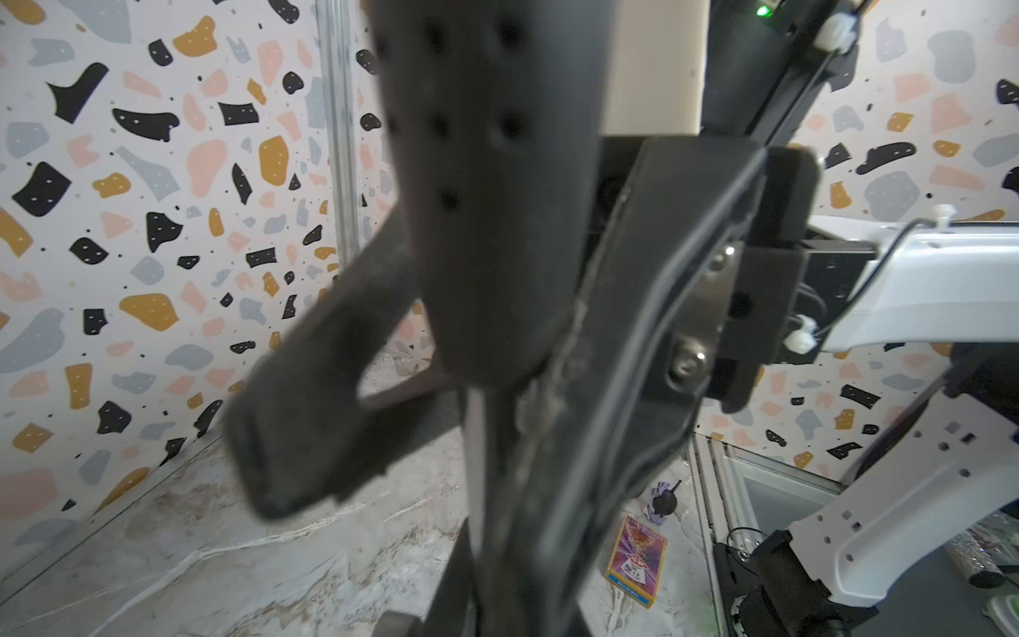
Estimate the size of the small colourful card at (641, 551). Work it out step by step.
Physical size ≈ 8.5 cm
Edge pixels: (628, 593), (649, 528)
Size in the image = √((649 − 628)² + (593 − 528)²) = 68 px
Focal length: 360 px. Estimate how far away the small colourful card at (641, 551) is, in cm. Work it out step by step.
Distance = focal length × physical size ÷ size in the image = 360 × 8.5 ÷ 68 = 45.0 cm
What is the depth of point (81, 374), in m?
0.389
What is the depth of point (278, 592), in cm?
38.5
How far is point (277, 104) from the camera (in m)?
0.521
